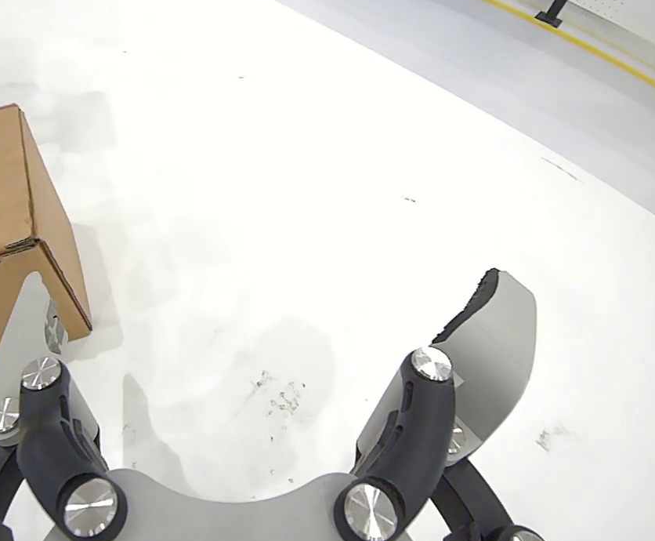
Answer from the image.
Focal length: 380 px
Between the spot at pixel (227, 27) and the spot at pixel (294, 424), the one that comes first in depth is the spot at pixel (294, 424).
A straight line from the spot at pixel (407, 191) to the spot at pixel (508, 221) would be 7.5 centimetres long.
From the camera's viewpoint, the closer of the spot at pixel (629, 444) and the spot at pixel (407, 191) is the spot at pixel (629, 444).
